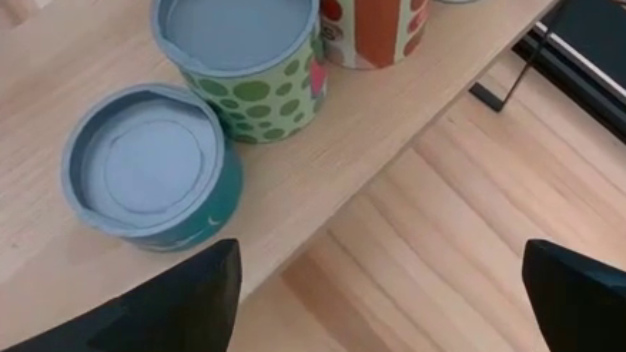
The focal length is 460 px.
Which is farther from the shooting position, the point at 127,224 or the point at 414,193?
the point at 414,193

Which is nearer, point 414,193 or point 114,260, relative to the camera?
point 114,260

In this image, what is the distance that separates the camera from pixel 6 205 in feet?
0.723

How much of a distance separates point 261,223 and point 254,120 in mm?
44

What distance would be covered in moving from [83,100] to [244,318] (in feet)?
0.592

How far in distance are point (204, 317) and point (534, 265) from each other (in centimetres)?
7.1

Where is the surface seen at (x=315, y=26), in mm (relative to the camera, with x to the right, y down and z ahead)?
(1, -55, 171)

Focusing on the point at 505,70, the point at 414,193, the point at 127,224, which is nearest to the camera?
the point at 127,224

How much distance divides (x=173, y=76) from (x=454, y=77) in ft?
0.458

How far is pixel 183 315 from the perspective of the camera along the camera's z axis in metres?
0.077

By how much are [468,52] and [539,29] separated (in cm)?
19.8

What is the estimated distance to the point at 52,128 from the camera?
0.233 meters

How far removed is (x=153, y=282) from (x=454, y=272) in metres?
0.283

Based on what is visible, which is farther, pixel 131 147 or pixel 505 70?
pixel 505 70

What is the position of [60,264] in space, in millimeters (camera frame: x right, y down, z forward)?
(-109, 38, 207)

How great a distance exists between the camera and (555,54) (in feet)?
1.212

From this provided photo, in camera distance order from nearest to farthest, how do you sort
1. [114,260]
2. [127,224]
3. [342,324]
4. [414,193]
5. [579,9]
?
[127,224]
[114,260]
[342,324]
[414,193]
[579,9]

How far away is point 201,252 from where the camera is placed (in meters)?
0.098

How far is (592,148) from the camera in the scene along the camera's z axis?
0.354m

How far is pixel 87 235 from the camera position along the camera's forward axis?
0.693 feet

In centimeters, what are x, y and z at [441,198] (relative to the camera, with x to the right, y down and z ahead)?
(9.9, 1.8, 35.0)

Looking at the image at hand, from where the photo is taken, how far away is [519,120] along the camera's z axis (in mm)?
369

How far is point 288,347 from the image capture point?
1.054 ft
